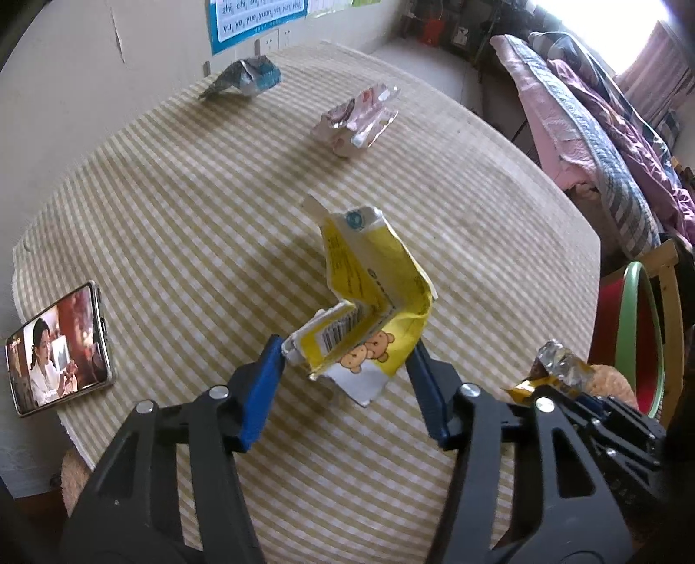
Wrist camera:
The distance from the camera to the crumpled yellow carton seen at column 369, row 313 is 0.119 m.
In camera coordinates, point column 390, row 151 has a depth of 0.221 m.
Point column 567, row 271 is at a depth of 0.212 m.
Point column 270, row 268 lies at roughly 0.163 m from the camera.
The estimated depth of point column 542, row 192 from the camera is 0.252 m.
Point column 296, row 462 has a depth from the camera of 0.122 m.
